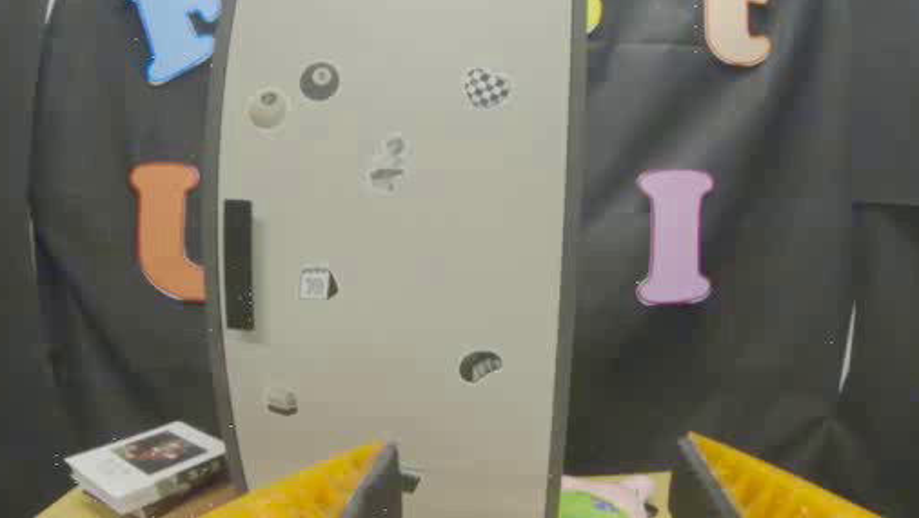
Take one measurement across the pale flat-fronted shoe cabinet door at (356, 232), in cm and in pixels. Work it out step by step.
True size ≈ 33.5 cm
Edge pixels: (218, 227), (567, 240)
Size in the image = √((567 - 218)² + (240 - 227)²) = 349 px
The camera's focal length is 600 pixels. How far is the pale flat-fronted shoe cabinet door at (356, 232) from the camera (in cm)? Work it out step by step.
Distance from the camera = focal length · true size / size in the image = 600 · 33.5 / 349 = 57.6 cm
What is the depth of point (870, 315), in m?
1.130
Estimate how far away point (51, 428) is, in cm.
92.4
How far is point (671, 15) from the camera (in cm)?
112.6
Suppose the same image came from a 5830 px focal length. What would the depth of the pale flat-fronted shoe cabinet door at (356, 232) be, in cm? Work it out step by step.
Distance from the camera = focal length · true size / size in the image = 5830 · 33.5 / 349 = 559.6 cm
